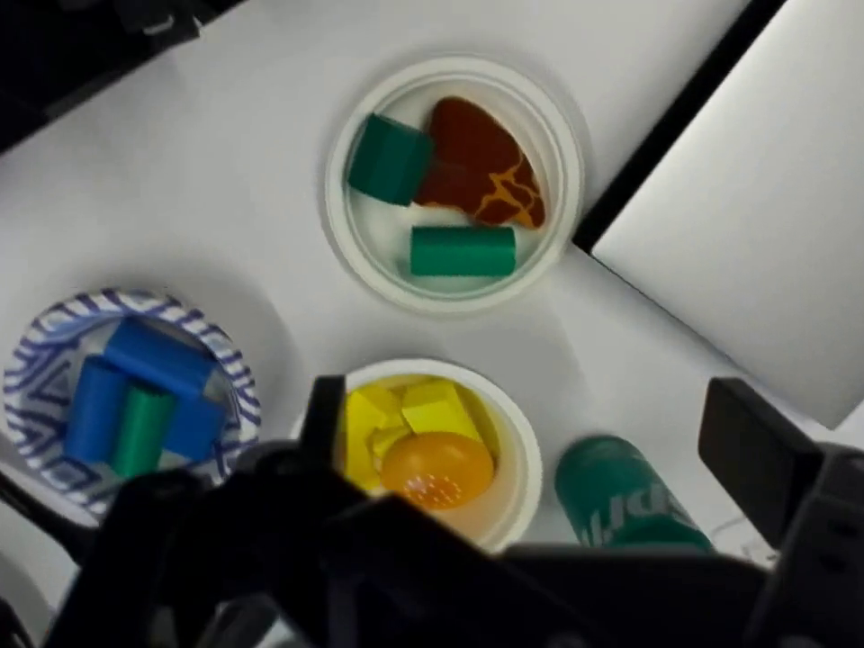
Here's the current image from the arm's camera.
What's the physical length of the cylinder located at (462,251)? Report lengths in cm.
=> 6.4
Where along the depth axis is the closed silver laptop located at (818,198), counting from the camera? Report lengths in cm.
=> 37.8
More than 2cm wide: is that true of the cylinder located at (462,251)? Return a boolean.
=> true
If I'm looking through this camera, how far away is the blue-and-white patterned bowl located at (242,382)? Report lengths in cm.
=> 39.6
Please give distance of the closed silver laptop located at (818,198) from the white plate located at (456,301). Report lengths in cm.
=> 21.5
